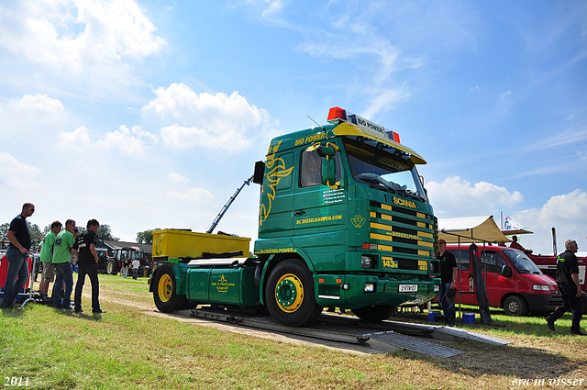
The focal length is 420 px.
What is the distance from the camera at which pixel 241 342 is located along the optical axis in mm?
5836

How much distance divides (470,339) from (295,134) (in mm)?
4676

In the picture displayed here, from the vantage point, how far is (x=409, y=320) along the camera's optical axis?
9.92 meters

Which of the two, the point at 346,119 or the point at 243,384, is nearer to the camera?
the point at 243,384

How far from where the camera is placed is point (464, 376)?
4.70 m

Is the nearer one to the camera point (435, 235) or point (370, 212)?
point (370, 212)

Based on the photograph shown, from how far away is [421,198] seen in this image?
24.6ft

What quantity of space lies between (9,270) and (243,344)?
5165mm

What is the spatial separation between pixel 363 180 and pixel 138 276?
30.2 meters

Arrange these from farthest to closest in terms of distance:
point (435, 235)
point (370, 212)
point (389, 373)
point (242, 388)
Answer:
point (435, 235) → point (370, 212) → point (389, 373) → point (242, 388)

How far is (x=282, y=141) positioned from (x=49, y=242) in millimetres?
5734

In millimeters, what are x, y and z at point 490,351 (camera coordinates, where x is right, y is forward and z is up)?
(2946, 6242, -2335)

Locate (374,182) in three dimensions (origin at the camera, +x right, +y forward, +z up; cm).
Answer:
(133, 682, 21)

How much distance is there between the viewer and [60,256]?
8.76 meters

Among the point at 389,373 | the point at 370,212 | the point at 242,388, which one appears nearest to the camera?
the point at 242,388

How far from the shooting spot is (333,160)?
6727mm

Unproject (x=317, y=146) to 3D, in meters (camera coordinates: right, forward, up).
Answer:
(0.42, 7.18, 0.84)

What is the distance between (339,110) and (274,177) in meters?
1.76

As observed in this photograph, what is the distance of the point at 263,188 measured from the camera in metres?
8.17

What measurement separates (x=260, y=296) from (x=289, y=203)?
182 centimetres

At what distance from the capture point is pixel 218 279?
8.78 m

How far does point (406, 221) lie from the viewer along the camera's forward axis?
7.00 m
